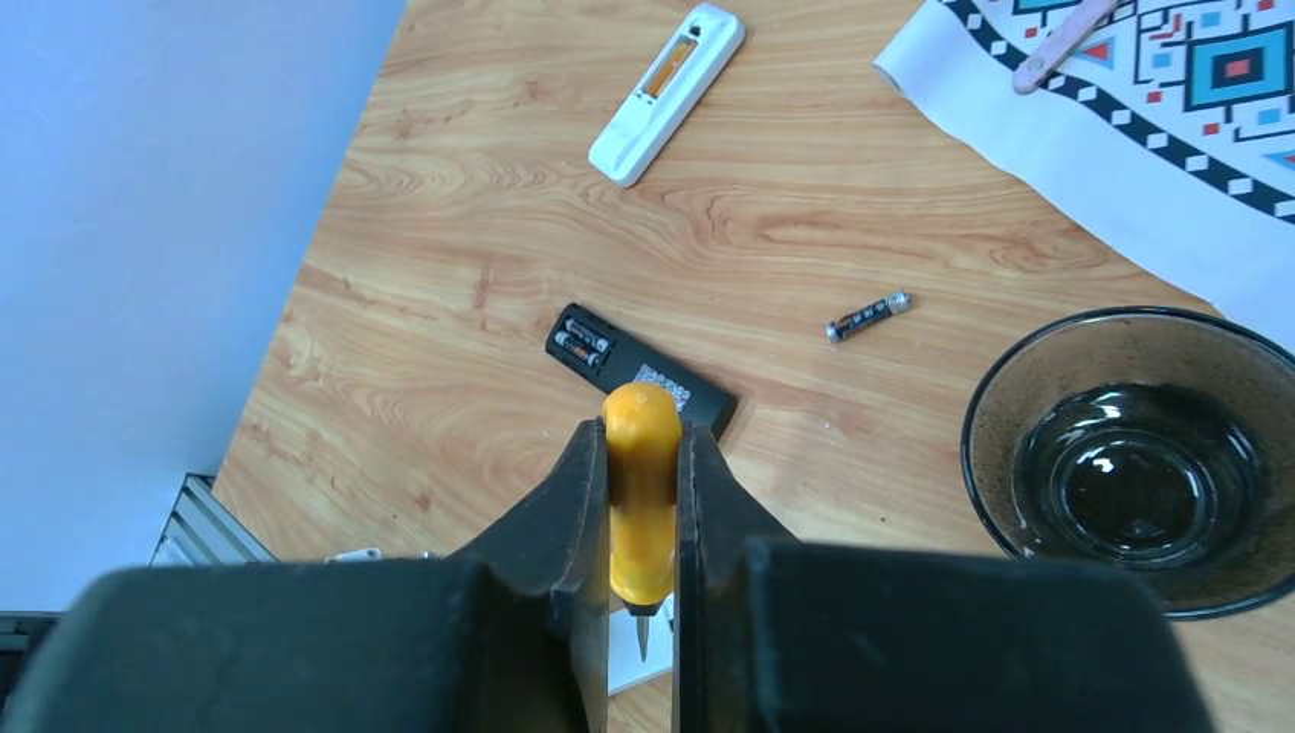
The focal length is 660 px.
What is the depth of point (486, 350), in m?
0.50
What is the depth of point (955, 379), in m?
0.30
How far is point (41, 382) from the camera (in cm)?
62.0
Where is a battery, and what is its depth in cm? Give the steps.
Pixel: (892, 304)
Edges: (828, 334), (909, 296)
Size in pixels = sqrt((909 - 828)^2 + (334 - 296)^2) = 89 px
Real size ≈ 4.3 cm
Distance = focal length * real size / size in pixels = 660 * 4.3 / 89 = 31.9 cm
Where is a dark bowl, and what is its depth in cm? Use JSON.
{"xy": [1130, 423], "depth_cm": 24.7}
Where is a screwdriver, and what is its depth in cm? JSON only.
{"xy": [645, 428], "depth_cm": 12.6}
